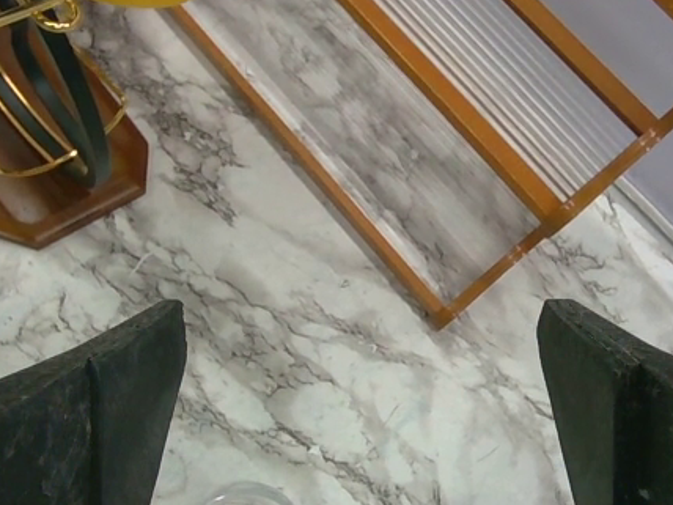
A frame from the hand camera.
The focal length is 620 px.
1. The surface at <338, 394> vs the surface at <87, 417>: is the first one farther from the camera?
yep
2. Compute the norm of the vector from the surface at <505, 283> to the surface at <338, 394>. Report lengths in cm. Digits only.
18.2
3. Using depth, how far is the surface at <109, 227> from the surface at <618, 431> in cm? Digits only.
45.4
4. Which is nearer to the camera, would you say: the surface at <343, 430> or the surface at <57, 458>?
surface at <57, 458>
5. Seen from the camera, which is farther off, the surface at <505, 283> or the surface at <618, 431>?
surface at <505, 283>
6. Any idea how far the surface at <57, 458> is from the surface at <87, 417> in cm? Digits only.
1.0
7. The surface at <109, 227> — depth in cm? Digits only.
49.2
